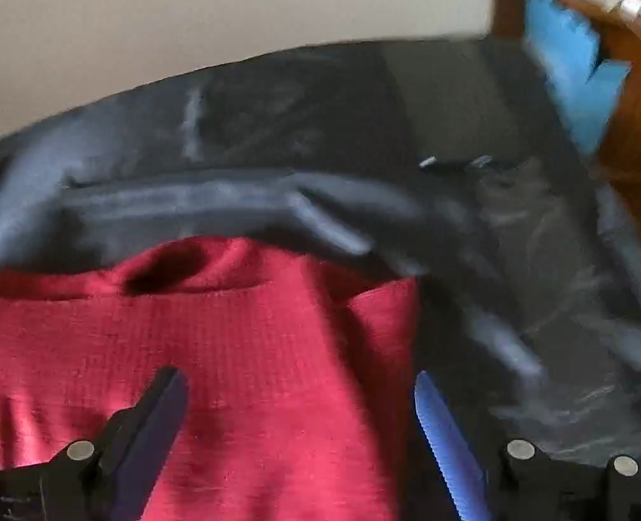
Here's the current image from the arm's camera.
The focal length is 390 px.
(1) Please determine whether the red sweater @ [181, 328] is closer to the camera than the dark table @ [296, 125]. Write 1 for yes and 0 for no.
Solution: 1
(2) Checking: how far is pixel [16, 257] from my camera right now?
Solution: ~24.6 centimeters
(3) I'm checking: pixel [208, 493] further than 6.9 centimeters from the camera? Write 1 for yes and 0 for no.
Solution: 1
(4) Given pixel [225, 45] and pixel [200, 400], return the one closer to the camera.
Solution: Pixel [200, 400]
